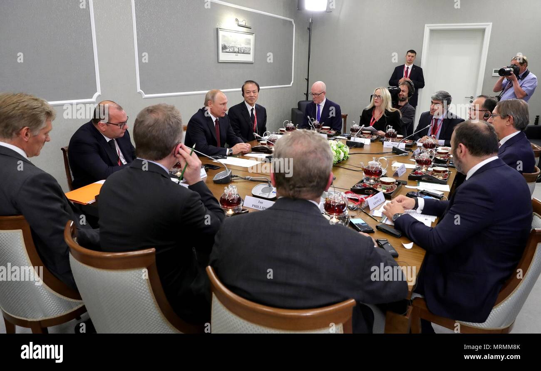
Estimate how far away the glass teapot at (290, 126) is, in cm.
394.5
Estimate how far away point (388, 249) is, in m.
1.552
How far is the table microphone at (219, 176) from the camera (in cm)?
238.1
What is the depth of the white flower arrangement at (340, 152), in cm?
297.1
